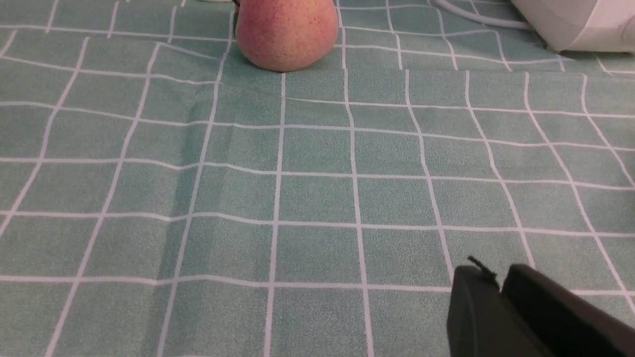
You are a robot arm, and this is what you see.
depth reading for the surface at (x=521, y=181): 30.0cm
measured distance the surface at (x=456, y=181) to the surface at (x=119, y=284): 20.5cm
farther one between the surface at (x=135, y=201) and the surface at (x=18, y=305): The surface at (x=135, y=201)
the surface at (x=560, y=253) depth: 26.1cm
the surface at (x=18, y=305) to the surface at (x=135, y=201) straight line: 7.0cm
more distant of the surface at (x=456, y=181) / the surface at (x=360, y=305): The surface at (x=456, y=181)
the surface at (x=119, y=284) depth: 20.4cm
